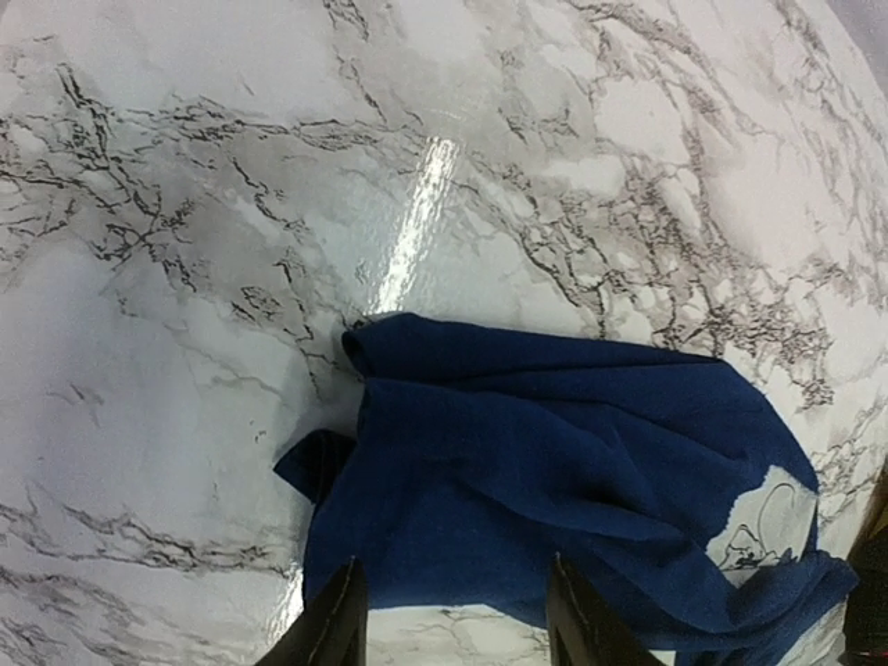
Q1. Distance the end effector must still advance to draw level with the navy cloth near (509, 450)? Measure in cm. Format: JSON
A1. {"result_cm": 7.6}

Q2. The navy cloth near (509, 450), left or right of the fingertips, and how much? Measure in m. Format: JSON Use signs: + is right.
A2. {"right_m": 0.020}

